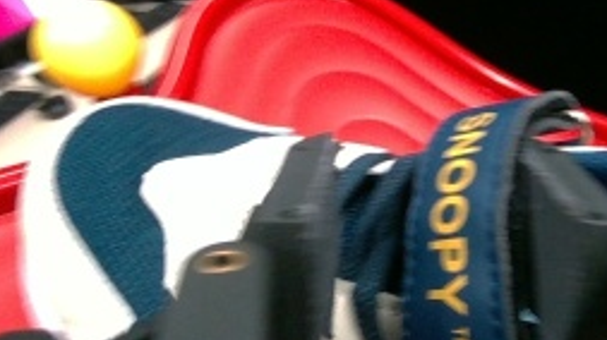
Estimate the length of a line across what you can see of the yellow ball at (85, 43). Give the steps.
Physical span ≈ 2.9 cm
Edges: (71, 87), (100, 1)
Apparent span = √((100 - 71)² + (87 - 1)²) = 91 px
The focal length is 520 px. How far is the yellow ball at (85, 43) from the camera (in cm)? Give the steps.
Distance from the camera = focal length × physical span / apparent span = 520 × 2.9 / 91 = 16.6 cm
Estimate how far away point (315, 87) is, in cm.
24.6
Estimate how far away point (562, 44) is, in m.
1.433
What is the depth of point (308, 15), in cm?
26.9
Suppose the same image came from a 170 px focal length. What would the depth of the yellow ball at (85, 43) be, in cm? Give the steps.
Distance from the camera = focal length × physical span / apparent span = 170 × 2.9 / 91 = 5.4 cm
